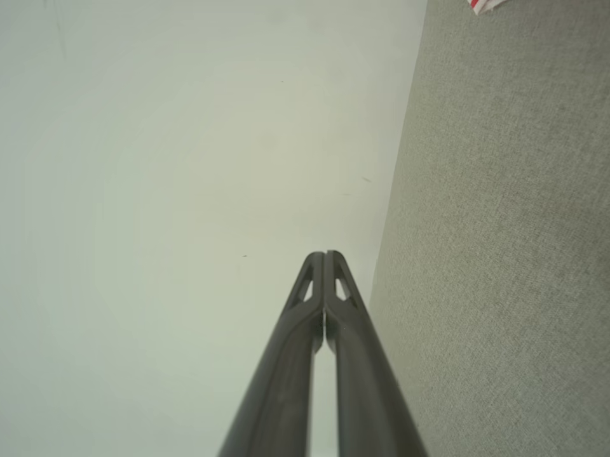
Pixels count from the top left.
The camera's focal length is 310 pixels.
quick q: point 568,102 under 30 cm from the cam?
Yes
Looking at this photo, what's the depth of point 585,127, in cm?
It's 13.9 cm away.
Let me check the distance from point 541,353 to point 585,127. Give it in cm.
About 11.9 cm apart.
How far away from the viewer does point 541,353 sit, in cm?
Around 15.3 cm.
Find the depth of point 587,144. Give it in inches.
It's about 5.4 in away.
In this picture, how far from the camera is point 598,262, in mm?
Roughly 127 mm from the viewpoint.
